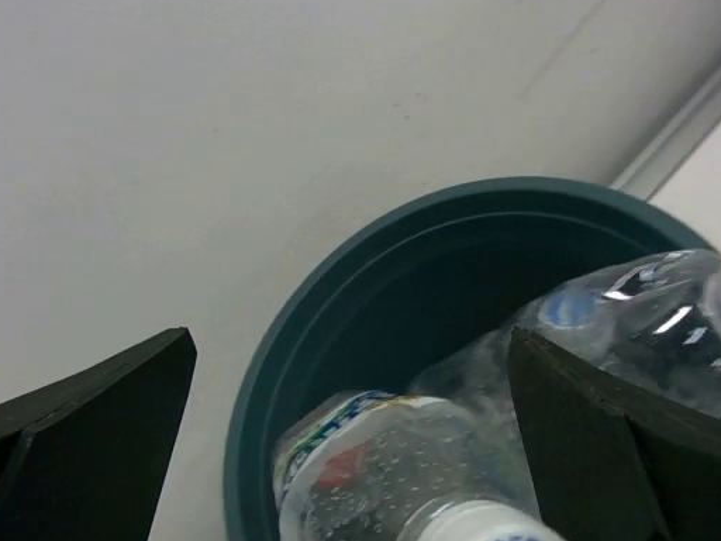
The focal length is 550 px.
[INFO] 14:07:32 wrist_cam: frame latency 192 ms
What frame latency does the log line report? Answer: 192 ms
More than 70 cm between the camera and pixel (45, 190)? Write 1 for yes and 0 for no. Answer: 0
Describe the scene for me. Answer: A gripper with two dark fingers is positioned over a round, dark green container holding clear plastic bottles. One bottle near the bottom of the view has a white cap. The surface around the container is plain and pale, with a light strip in the upper right corner.
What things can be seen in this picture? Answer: A dark green round bin, clear plastic bottles inside it, a pale wall or surface, and two black gripper fingers.
Judging from the image, how far is pixel (45, 190) from the bin near (259, 428) (centimetres)? Roughly is fine. Digits only. Answer: 18
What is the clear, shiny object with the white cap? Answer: It is a clear plastic bottle.
